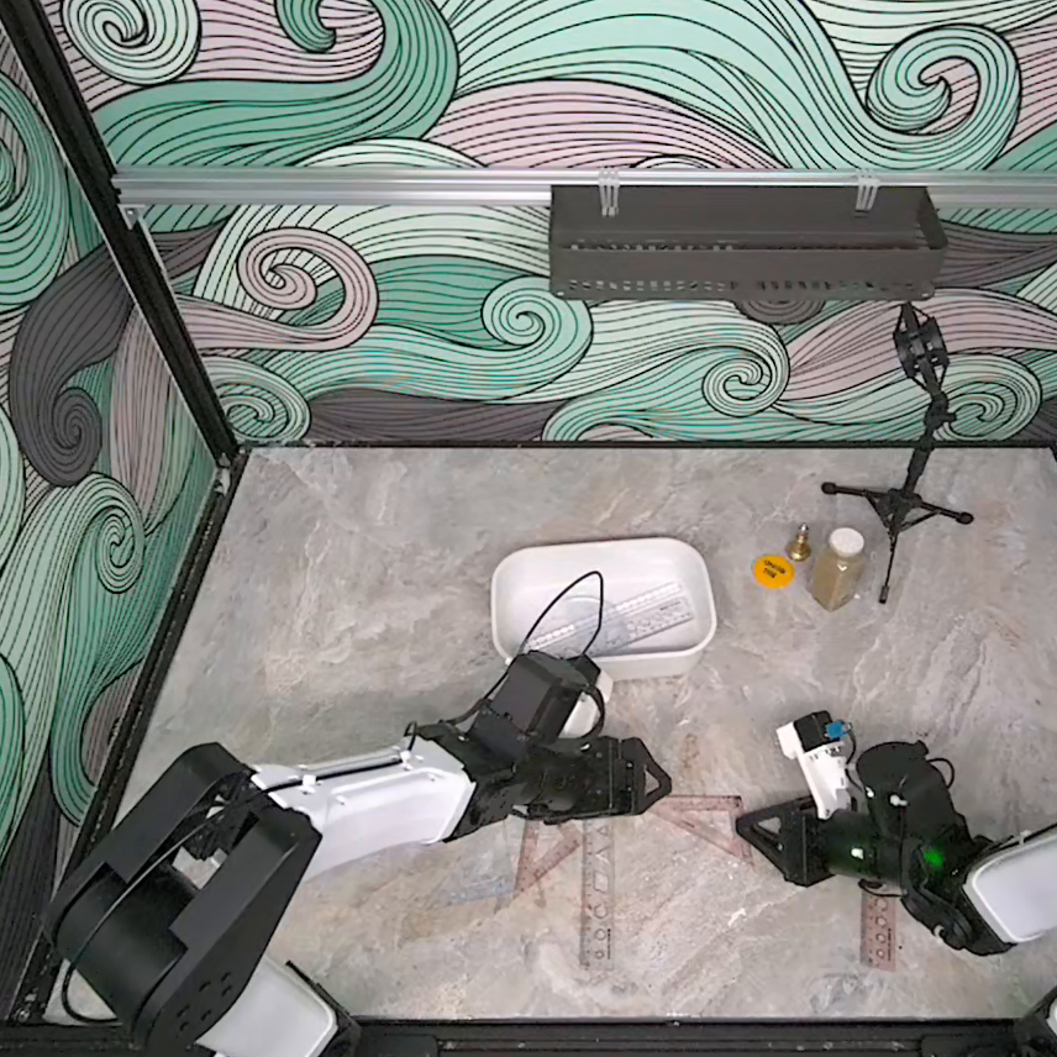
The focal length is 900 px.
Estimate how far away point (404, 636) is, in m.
1.048
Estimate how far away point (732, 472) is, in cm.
121.5
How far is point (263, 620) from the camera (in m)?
1.056
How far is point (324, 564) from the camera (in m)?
1.111
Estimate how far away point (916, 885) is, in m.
0.717
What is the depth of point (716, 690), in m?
1.000
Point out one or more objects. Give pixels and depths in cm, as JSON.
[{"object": "clear jar with liquid", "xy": [837, 573], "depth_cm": 100.5}, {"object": "yellow round lid", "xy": [769, 571], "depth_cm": 109.9}]
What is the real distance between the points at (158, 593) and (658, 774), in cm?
67.9
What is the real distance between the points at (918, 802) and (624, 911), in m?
0.306
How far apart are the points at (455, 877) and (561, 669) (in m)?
0.272
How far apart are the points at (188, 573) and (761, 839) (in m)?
0.789
